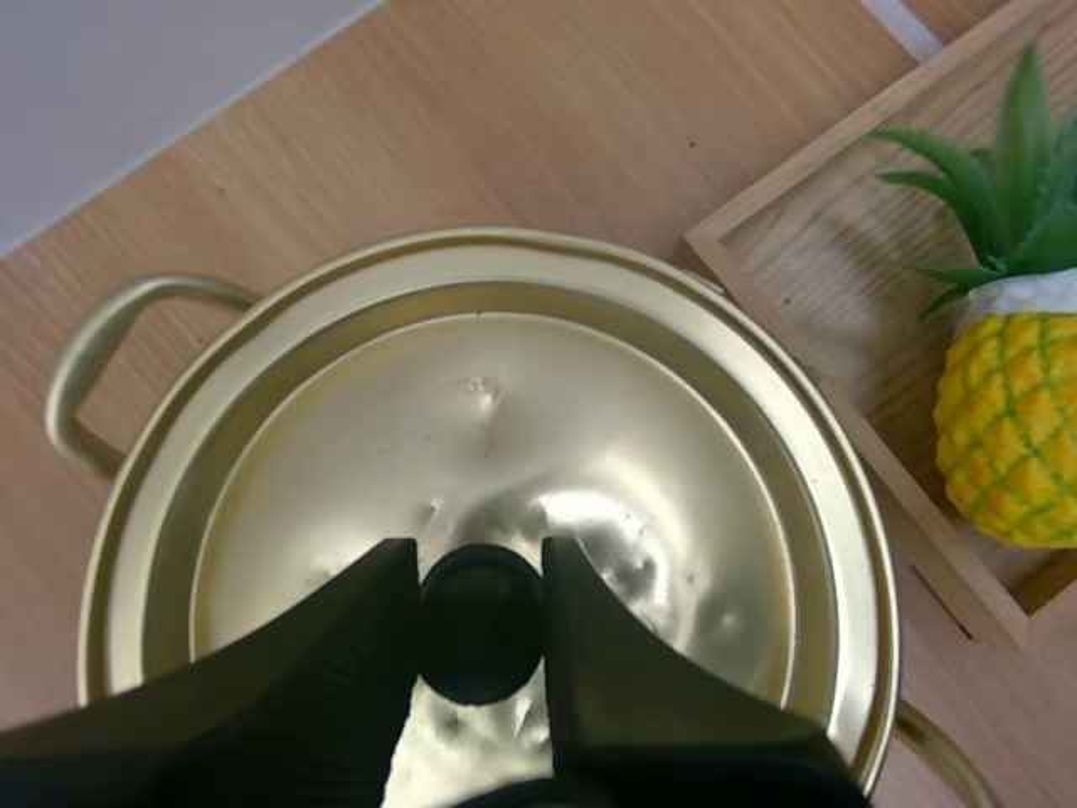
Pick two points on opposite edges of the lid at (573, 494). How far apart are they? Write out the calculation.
Physical size ≈ 17.1 cm
Edge pixels: (138, 446), (881, 529)
Size in the image = √((881 − 138)² + (529 − 446)²) = 748 px
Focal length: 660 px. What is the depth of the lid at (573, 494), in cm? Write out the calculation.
Distance from the camera = focal length × physical size ÷ size in the image = 660 × 17.1 ÷ 748 = 15.1 cm
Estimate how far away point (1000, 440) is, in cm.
17.2
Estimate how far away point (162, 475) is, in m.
0.151
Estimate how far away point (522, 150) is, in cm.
24.7
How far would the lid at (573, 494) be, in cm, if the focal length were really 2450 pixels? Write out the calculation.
Distance from the camera = focal length × physical size ÷ size in the image = 2450 × 17.1 ÷ 748 = 56.0 cm
